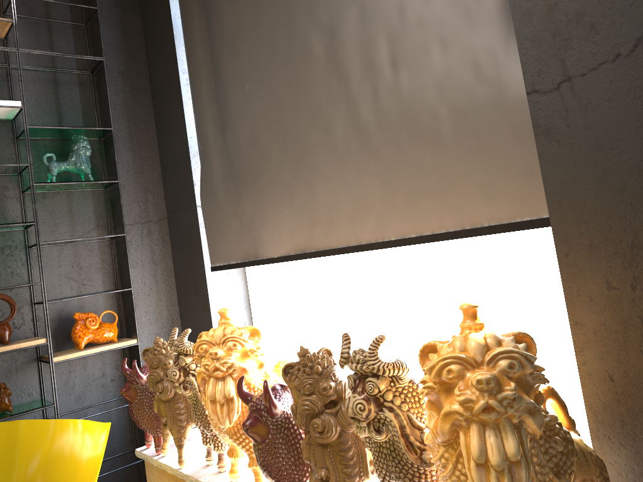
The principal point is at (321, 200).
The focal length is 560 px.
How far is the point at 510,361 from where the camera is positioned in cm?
109

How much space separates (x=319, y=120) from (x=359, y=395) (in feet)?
4.49

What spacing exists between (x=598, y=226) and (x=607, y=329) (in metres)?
0.25

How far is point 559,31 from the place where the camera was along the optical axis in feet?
4.58

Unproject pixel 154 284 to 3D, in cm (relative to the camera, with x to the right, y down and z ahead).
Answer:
(-108, 54, 360)

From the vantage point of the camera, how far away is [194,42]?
10.8 feet

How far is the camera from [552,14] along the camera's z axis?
4.62 feet

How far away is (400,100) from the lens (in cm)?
209

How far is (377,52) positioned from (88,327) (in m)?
2.35

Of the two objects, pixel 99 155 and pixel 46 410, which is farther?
pixel 99 155

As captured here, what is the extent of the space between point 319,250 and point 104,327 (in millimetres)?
1621

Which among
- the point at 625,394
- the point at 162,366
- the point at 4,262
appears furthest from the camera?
the point at 4,262

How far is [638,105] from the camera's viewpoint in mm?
1268

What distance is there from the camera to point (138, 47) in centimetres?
379

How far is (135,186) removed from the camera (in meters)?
3.62

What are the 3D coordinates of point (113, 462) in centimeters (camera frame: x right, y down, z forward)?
(-128, 162, 344)

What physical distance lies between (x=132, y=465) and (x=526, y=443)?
124 inches

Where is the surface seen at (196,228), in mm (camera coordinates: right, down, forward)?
(-770, 168, 3412)

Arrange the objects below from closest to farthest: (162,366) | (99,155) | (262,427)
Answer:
(262,427)
(162,366)
(99,155)

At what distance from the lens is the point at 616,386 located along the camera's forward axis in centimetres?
134

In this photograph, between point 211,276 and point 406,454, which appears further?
point 211,276

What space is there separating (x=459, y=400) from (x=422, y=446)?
1.14ft

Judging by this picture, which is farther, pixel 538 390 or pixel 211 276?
pixel 211 276
